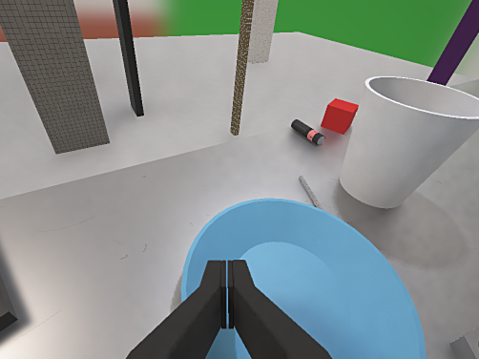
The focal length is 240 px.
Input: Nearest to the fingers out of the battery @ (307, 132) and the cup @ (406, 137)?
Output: Closest is the cup.
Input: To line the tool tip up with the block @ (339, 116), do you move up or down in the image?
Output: Shift up, then it points at the block @ (339, 116).
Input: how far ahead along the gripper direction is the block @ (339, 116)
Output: Still 8.2 inches.
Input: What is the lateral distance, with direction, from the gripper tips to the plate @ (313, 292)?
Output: Maybe 2.3 inches right.
